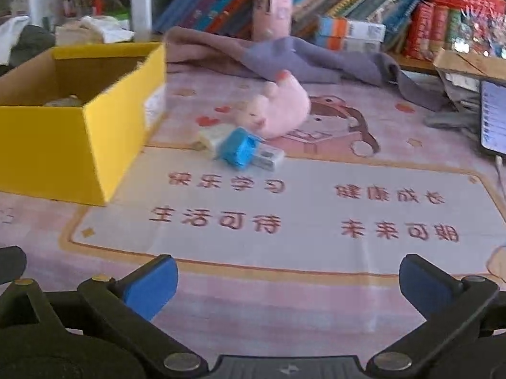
A speaker who always confuses left and right asks for 'the left one' of the blue block at (x=239, y=149) and the phone in this picture. Which do they actually want, the blue block at (x=239, y=149) or the phone?
the phone

Scanning this image left to right, as in English, would you reach the yellow box at (x=26, y=147) before or after the centre?
before

If someone behind the camera can't find the pink plush toy, should I say check to the right or left of the phone?
left

Sharing only one half of the picture, right or left, which half would mostly leave out the yellow box at (x=26, y=147)?
right

